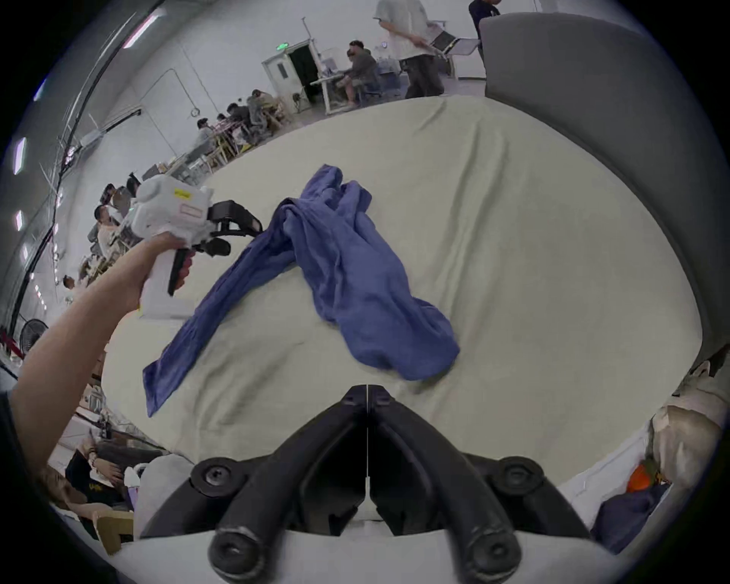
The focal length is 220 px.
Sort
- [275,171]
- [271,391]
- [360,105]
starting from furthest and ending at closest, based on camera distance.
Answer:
[360,105]
[275,171]
[271,391]

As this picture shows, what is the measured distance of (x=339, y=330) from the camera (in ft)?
0.817

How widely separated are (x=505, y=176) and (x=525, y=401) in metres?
0.392

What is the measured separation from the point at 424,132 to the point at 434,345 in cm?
60.1

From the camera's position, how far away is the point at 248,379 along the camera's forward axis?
24.8cm

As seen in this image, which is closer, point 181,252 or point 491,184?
point 181,252

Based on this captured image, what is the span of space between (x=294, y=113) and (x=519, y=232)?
6.993 metres

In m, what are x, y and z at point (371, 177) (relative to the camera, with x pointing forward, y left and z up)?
(0.414, -0.014, 0.241)

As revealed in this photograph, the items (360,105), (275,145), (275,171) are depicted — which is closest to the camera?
(275,171)

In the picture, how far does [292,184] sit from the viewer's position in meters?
0.506

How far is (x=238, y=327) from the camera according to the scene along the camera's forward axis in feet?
0.975

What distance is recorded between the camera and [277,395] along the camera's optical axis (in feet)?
0.750

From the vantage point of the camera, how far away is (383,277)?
0.784 ft

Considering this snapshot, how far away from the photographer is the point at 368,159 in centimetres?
46.9

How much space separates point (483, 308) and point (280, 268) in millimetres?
298

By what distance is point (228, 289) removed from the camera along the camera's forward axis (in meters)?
0.314

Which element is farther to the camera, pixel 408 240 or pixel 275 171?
pixel 275 171

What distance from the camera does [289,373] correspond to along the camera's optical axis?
0.239 metres

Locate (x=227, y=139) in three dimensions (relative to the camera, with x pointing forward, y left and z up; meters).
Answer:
(3.244, 2.943, 3.280)

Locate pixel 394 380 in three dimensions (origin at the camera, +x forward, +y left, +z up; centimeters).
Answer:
(20.8, -3.0, -9.0)

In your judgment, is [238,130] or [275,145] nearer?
[275,145]

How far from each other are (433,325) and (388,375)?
0.069 m

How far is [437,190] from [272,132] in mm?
5072
